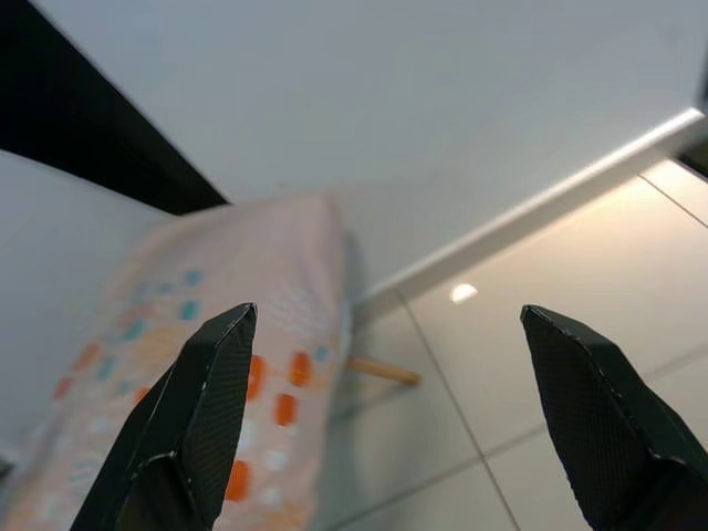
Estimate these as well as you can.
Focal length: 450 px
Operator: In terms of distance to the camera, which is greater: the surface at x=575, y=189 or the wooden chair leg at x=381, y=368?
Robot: surface at x=575, y=189
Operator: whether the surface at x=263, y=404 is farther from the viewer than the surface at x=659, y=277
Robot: no
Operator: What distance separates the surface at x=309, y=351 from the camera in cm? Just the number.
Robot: 43.9
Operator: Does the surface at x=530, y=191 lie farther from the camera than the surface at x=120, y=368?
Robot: yes
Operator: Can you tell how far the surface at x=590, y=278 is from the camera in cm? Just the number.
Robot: 87.0
